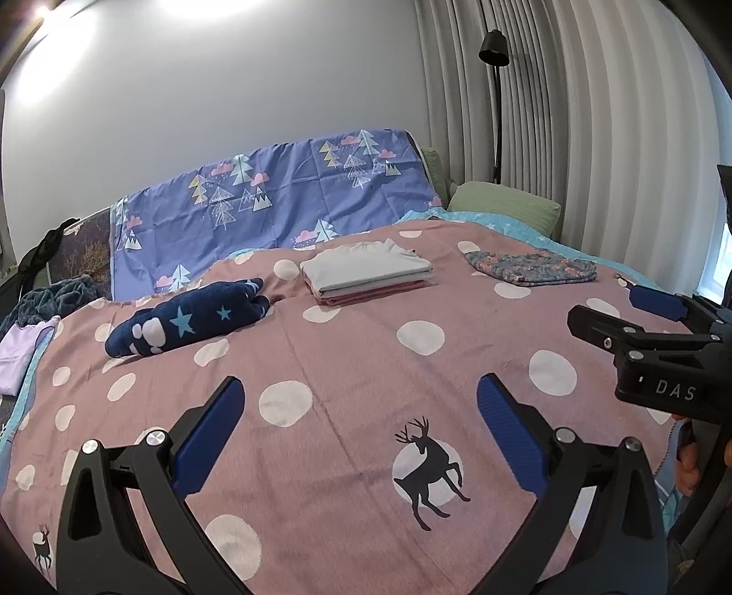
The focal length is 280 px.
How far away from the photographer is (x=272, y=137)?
1.129m

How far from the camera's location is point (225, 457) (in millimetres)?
242

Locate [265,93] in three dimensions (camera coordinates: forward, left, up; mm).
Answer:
(1038, 473, 991)

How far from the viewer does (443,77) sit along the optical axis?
1176mm

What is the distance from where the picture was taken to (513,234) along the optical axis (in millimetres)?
827

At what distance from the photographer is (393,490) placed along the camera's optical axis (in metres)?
0.213

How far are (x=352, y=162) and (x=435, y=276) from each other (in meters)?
0.794

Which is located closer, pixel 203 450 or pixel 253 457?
pixel 203 450

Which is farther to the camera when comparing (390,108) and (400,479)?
(390,108)

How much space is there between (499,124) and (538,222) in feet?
1.863

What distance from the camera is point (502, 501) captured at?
0.595ft

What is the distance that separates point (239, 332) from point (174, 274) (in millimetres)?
694

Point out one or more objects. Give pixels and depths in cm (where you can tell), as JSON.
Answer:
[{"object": "folded floral garment", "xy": [535, 270], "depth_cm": 49.3}, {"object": "green pillow", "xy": [503, 201], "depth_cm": 100.9}, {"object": "pink dotted blanket", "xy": [357, 366], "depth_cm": 35.2}, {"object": "curtains", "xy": [594, 114]}, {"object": "black floor lamp", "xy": [496, 46]}]

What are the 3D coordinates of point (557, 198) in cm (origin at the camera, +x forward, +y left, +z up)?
(91.9, -80.3, 41.4)

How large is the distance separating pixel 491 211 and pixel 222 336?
1.051m

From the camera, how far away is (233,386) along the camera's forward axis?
0.099m

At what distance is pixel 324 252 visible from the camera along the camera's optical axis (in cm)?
70.0

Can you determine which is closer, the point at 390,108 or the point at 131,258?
the point at 131,258
